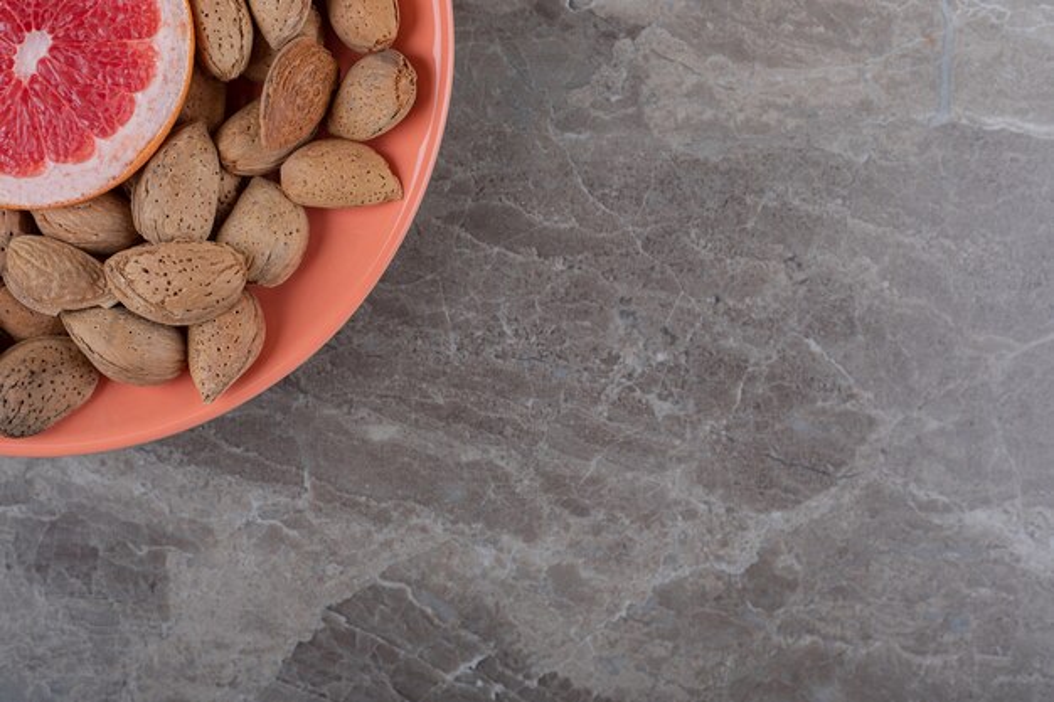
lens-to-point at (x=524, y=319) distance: 492 mm
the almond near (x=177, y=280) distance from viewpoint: 419 mm
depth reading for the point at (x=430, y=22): 434 mm
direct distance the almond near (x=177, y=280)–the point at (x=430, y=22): 95 mm
